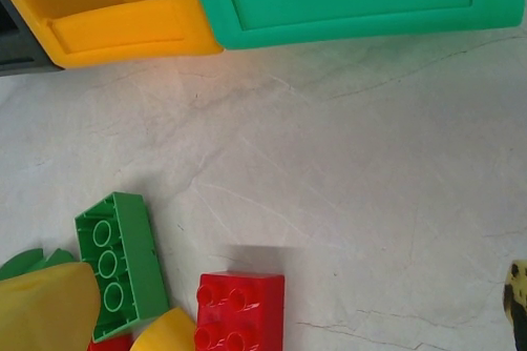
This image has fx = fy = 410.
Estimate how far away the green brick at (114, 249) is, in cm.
20.2
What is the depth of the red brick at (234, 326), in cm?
16.9
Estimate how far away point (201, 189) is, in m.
0.212
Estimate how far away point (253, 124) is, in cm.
20.6
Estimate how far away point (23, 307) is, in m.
0.071
